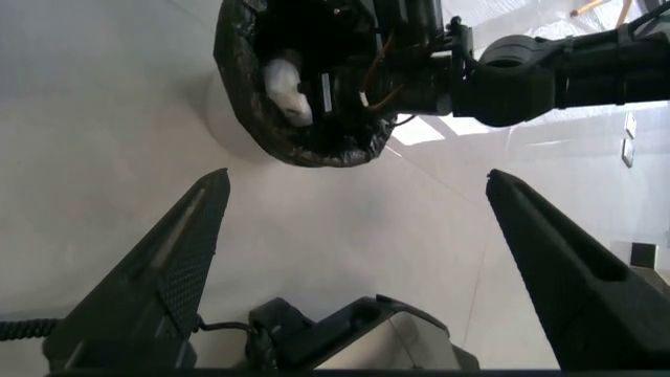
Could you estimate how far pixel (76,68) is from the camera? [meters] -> Its depth is about 0.537 meters.
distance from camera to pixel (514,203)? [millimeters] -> Looks like 188 millimeters.
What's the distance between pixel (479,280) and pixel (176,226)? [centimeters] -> Best guess: 104.2 centimeters.
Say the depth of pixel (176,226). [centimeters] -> Roughly 16.4 centimeters.
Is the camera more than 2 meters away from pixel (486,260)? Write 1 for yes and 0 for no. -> 0
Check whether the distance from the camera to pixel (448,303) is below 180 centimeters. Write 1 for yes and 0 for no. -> 1
